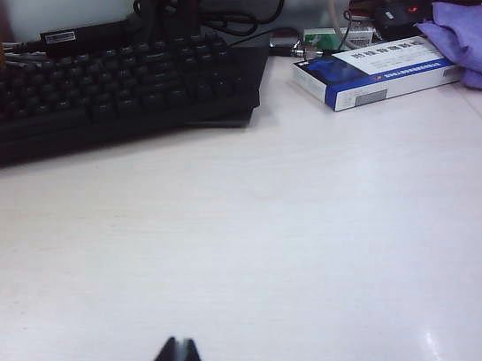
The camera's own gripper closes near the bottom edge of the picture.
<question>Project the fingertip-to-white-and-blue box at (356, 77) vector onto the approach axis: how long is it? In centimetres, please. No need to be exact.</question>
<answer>37</answer>
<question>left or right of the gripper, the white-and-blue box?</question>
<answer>right</answer>
